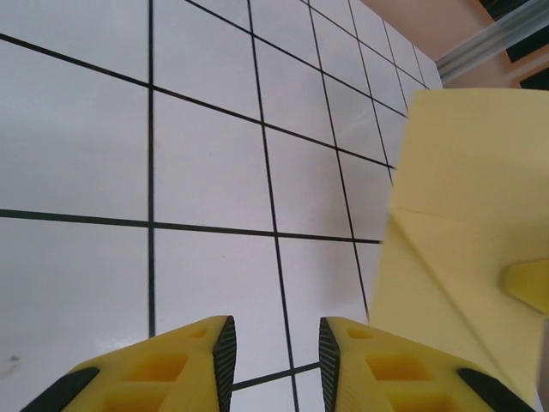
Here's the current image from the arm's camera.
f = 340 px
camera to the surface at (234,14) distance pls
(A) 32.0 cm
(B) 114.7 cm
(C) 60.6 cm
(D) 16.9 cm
(A) 32.0 cm

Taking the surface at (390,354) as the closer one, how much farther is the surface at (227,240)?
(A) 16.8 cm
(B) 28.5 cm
(A) 16.8 cm

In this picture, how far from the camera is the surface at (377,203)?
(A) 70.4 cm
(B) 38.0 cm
(B) 38.0 cm

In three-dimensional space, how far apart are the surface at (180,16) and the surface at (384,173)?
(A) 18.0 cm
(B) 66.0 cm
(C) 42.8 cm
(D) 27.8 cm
(D) 27.8 cm

